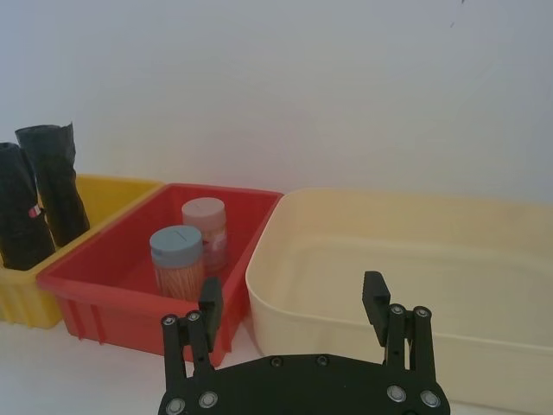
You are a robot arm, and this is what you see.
(1) what is distance of the cream tub @ (x=390, y=252) to the camera
Answer in centimeters. No need to be exact.
Solution: 44cm
(2) what is distance of pixel (x=513, y=124) to the camera
Answer in centimeters. No need to be exact.
Solution: 39cm
(3) what is distance of pixel (x=479, y=306) to the camera
Answer in centimeters. No need to be exact.
Solution: 35cm
(4) what is distance of pixel (x=186, y=24) to the camera
Answer in centimeters. No need to be exact.
Solution: 45cm
(5) what is distance of pixel (x=185, y=94) to the camera
Answer in centimeters. No need to be exact.
Solution: 50cm
(6) what is distance of pixel (x=148, y=238) to the camera
Answer in centimeters. No need to be exact.
Solution: 45cm
(7) dist pixel (x=148, y=238) to the cream tub @ (x=390, y=252) in centimeters? No need to be exact.
Solution: 32cm
(8) In this picture, how far from the camera is pixel (x=200, y=23) in centimeters? No need to be exact.
Solution: 45cm
